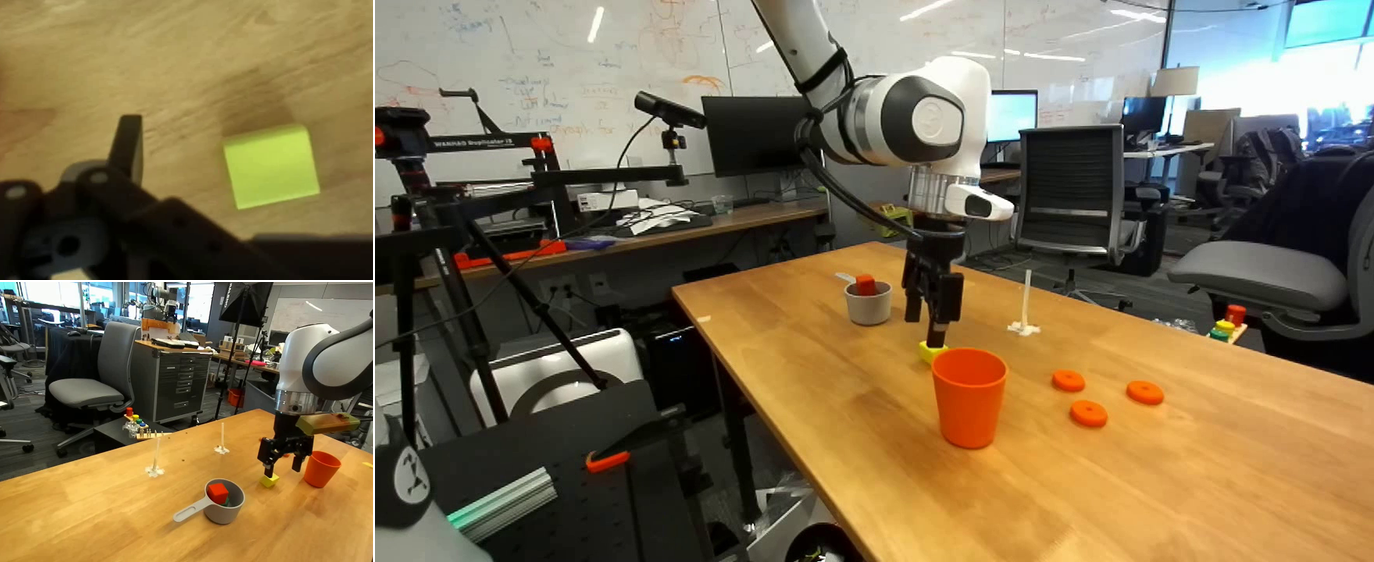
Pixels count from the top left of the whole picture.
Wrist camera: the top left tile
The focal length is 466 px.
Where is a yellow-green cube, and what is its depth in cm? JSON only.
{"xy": [272, 168], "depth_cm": 18.5}
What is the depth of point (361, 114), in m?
0.210
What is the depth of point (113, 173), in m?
0.117
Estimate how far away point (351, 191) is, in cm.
21.6
